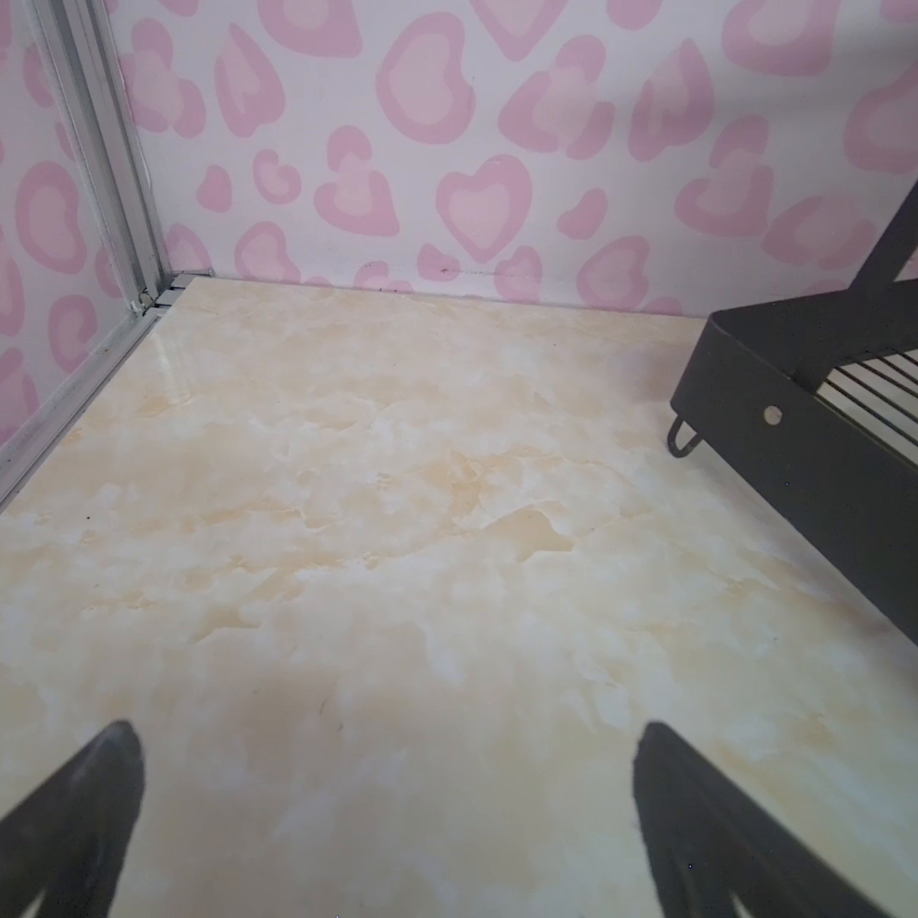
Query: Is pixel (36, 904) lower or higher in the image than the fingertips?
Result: Pixel (36, 904) is lower in the image.
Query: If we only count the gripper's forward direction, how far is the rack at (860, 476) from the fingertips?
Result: About 4.4 in along the axis.
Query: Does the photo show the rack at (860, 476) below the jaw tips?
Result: No.
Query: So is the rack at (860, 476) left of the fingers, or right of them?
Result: Right, no doubt.
